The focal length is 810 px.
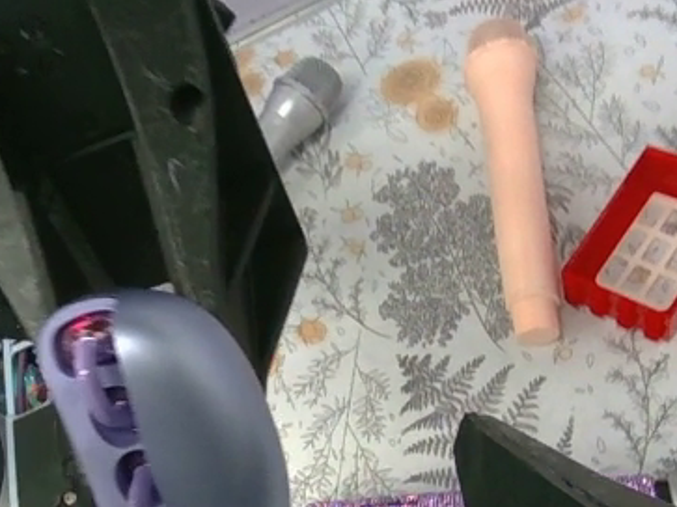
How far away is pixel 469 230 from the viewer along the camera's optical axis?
55.4 cm

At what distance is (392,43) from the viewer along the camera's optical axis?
26.13 inches

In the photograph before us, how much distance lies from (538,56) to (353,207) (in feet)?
0.555

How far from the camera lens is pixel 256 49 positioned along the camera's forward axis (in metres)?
0.711

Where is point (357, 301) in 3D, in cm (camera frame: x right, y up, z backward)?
(1.1, -3.3, -55.1)

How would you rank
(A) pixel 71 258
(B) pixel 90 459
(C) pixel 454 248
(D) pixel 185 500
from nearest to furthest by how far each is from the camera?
(D) pixel 185 500, (B) pixel 90 459, (A) pixel 71 258, (C) pixel 454 248

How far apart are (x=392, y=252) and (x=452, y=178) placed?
0.068 metres

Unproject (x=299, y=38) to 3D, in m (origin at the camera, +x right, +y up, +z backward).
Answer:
(-0.036, 0.180, -0.702)

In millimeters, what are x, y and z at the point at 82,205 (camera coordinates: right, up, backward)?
(-69, 13, -214)

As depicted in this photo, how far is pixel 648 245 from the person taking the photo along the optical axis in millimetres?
509

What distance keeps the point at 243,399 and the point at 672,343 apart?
39.2 centimetres

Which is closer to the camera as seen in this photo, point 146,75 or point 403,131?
point 146,75

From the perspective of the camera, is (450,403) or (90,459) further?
(450,403)

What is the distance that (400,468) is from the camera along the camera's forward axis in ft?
1.579

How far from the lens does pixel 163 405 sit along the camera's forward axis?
0.442 feet

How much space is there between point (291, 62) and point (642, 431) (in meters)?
0.403

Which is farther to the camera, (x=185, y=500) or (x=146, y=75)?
(x=146, y=75)

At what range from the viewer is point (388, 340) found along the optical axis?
52.8cm

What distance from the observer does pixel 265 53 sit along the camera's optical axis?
70.6 cm

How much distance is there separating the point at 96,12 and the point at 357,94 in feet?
1.581

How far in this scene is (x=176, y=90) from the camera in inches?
7.16

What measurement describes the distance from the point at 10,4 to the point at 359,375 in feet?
1.222

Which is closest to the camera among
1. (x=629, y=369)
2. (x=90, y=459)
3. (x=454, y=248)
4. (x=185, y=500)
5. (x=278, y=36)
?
(x=185, y=500)
